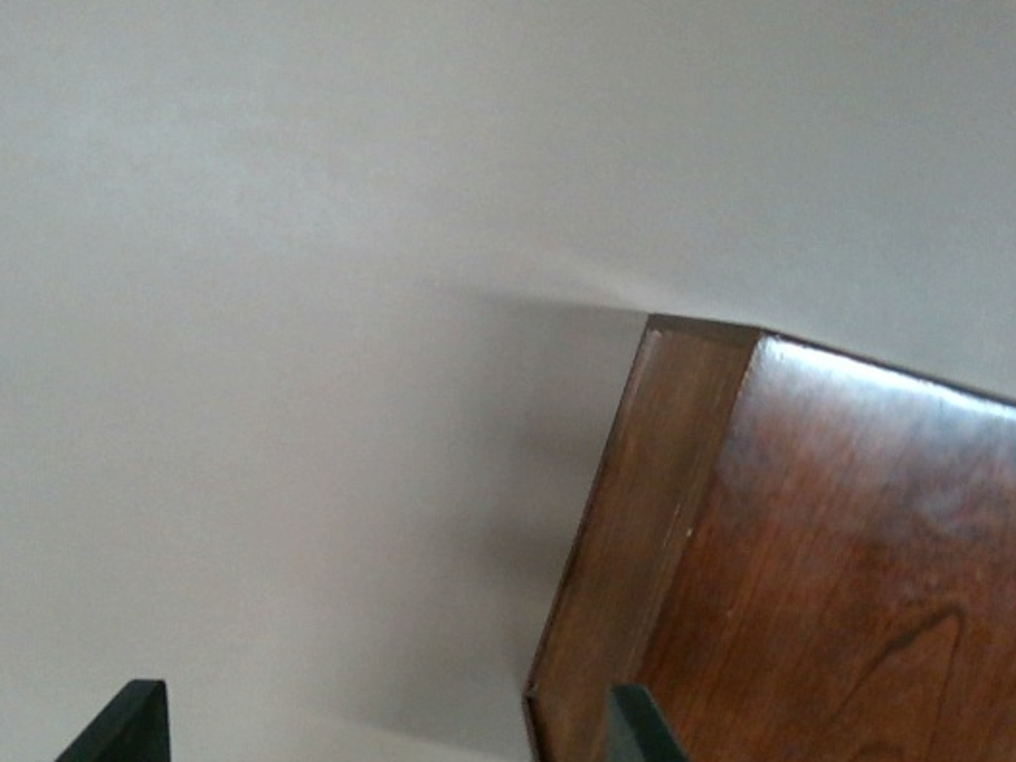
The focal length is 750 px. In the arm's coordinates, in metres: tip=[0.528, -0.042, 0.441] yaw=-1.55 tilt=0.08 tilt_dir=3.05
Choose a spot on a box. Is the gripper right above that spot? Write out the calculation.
Box: pixel (812, 585)
Spot straight below the gripper: (425, 428)
Error right in the image ≈ 0.216 m
Error up in the image ≈ -0.061 m
Image right, in the arm's axes = (cos(yaw), sin(yaw)) = (cos(-1.55), sin(-1.55)) = (0.021, -1.000)
Image up, in the arm's axes = (-sin(yaw), cos(yaw)) = (1.000, 0.021)
Move = error right · image right + error up · image up = 0.216 · (0.021, -1.000) + (-0.061) · (1.000, 0.021) = (-0.056, -0.217) m
New position = tip + move = (0.528, -0.042) + (-0.056, -0.217) = (0.472, -0.259) m
Length of the move = √((-0.056)² + (-0.217)²) = 0.224 m
Lined up (within 0.02 m)? 0.224 ≥ 0.02, so no
